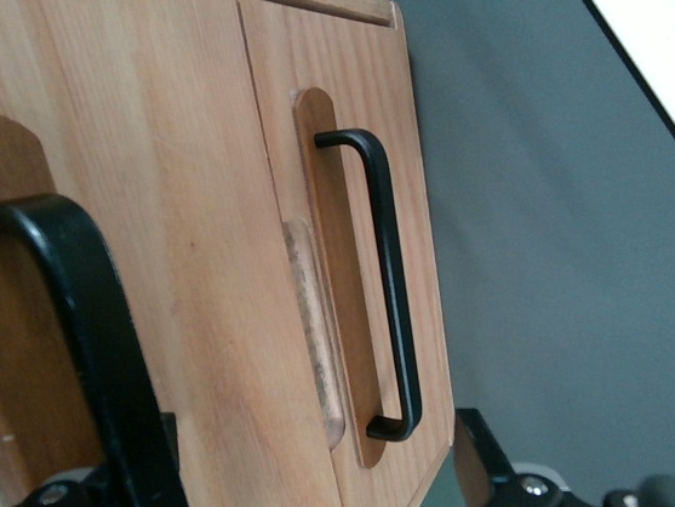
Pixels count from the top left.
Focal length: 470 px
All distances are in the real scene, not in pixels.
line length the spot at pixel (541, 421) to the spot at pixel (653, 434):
71 millimetres
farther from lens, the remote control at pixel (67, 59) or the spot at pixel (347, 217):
no remote control in this image
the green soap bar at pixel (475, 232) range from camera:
green soap bar not visible
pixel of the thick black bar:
(81, 317)
